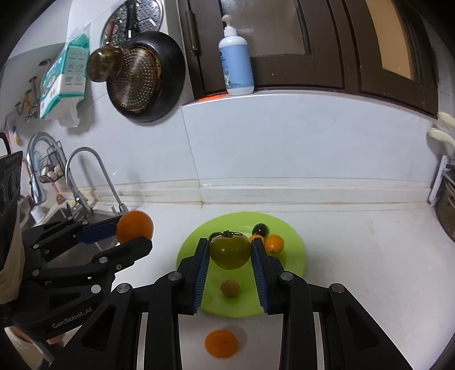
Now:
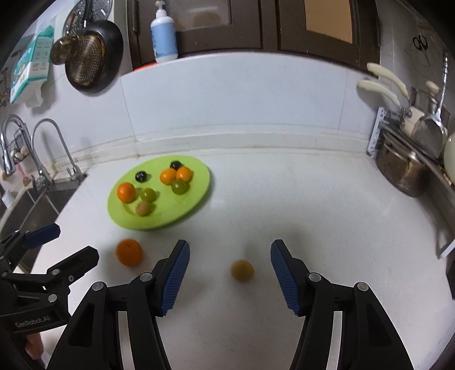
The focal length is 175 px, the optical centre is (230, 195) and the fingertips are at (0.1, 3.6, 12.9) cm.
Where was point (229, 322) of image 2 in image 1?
out of view
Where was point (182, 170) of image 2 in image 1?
[272, 239]
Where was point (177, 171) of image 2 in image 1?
[266, 240]
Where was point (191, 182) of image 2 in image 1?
[281, 252]
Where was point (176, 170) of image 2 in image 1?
[265, 238]
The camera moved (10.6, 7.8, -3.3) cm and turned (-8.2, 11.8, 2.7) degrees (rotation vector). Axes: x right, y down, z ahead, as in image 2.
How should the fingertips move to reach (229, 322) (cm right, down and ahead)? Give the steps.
Match in image 1: out of view, so can't triangulate
Depth ≈ 16.1 cm
Right of the camera ≈ -0.1 cm
Down from the camera ≈ 14.3 cm
Offset = (right, down, depth) − fingertips = (-0.1, 14.3, 16.1) − (0.1, 3.6, 12.9) = (-0.2, 10.7, 3.2) cm
Would the fingertips close on that exact spot? no
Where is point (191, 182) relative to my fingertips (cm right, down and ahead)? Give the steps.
Match in image 1: (281, 252)
Lens distortion: too large to triangulate
Depth ≈ 33.1 cm
Right of the camera = (x − centre x) × depth ÷ focal length = (191 − 230) × 33.1 ÷ 175 = -7.4 cm
Down from the camera = (y − centre y) × depth ÷ focal length = (182 − 195) × 33.1 ÷ 175 = -2.5 cm
Offset = (right, down, depth) − fingertips = (-7.4, -2.5, 33.1) − (0.1, 3.6, 12.9) = (-7.5, -6.1, 20.2) cm
Would the fingertips close on that exact spot? no
